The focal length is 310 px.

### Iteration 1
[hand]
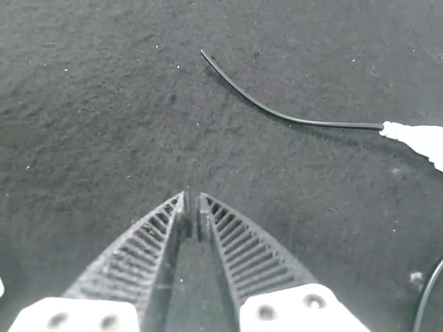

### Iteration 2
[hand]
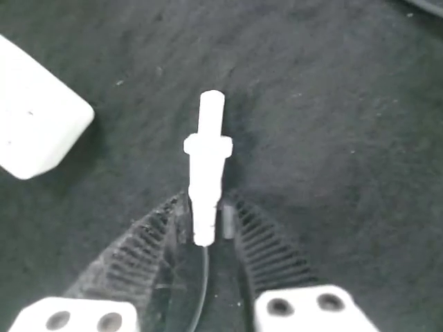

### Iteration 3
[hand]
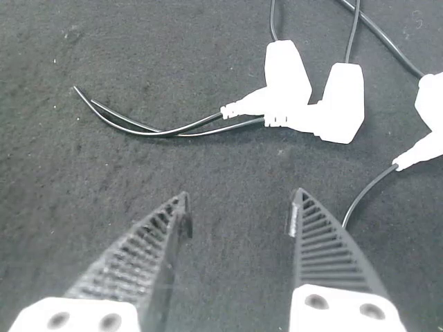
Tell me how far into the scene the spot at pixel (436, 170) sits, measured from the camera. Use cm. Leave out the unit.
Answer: 19.8
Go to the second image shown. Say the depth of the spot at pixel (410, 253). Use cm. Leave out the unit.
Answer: 12.3
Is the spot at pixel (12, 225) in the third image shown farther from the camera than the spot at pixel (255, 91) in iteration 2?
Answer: Yes
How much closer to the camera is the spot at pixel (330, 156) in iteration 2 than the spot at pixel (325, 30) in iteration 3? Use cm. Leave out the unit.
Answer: 13.4
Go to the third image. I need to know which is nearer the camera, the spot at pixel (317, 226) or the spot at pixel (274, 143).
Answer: spot at pixel (317, 226)
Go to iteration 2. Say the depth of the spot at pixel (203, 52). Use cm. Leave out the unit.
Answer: 11.0
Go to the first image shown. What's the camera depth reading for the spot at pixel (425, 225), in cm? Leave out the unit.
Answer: 17.8
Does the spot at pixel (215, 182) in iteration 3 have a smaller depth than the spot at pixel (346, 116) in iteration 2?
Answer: No
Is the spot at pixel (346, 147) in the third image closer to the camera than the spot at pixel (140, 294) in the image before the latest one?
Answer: No
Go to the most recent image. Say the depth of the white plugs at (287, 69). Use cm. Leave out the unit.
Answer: 20.6
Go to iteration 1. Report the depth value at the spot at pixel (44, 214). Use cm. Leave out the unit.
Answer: 17.9
